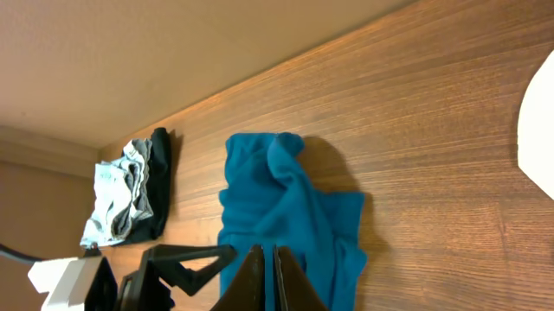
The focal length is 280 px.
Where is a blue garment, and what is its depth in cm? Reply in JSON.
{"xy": [280, 214], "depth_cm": 36.0}
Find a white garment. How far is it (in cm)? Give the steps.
Pixel: (122, 206)
Edge pixels: (113, 244), (134, 139)
Apparent span = √((134 - 113)² + (244 - 139)²) = 107 px
True span ≈ 24.0 cm
Depth = focal length × true span / apparent span = 280 × 24.0 / 107 = 62.8 cm
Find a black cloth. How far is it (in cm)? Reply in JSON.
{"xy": [147, 230], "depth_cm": 61.6}
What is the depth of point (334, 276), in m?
0.319
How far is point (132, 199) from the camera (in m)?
0.611
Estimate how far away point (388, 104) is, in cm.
38.0
